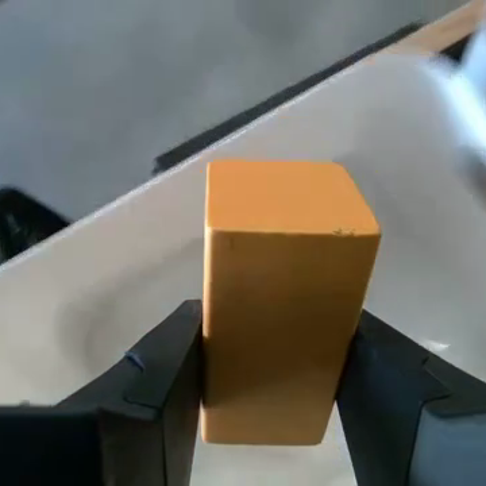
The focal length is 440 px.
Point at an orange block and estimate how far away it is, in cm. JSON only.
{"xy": [285, 292], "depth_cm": 7.7}
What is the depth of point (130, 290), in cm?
21.7
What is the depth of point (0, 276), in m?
0.15
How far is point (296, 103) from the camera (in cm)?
15.6
